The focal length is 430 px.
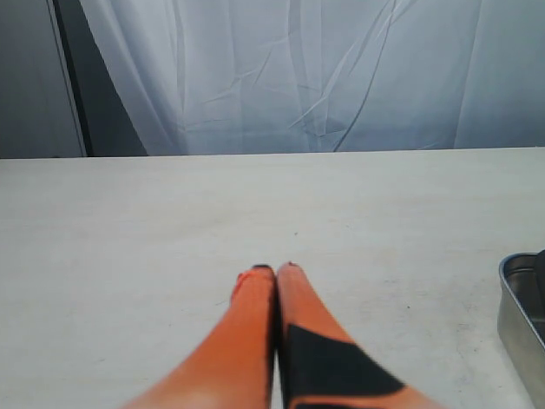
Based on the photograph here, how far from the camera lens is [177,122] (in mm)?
772

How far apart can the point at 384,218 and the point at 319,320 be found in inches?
18.01

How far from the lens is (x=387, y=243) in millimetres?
481

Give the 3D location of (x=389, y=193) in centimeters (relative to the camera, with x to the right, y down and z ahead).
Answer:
(15.8, -1.5, 58.0)

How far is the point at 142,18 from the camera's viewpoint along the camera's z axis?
671mm

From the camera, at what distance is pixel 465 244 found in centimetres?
48.1

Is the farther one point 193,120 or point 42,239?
point 193,120

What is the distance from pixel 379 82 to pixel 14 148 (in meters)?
0.71

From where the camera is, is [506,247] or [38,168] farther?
[38,168]

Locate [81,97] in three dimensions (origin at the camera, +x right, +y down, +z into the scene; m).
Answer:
(-0.359, -0.201, 0.798)

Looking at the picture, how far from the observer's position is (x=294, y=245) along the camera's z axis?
0.48 meters

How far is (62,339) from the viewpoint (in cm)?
36.8

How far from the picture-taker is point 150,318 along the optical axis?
387 millimetres

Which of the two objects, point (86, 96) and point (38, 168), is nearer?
point (38, 168)

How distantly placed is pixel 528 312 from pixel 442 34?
497 mm

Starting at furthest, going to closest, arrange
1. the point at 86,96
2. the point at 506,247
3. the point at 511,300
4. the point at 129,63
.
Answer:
the point at 86,96 > the point at 129,63 > the point at 506,247 > the point at 511,300

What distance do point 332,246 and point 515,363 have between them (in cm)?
19.7

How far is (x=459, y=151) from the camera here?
27.75 inches

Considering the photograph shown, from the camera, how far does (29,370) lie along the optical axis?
1.117ft

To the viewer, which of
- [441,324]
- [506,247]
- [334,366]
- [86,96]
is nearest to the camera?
[334,366]

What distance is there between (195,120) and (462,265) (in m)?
0.50

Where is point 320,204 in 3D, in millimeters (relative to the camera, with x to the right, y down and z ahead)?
(63, 0, 555)

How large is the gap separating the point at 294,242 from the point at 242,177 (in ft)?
0.57
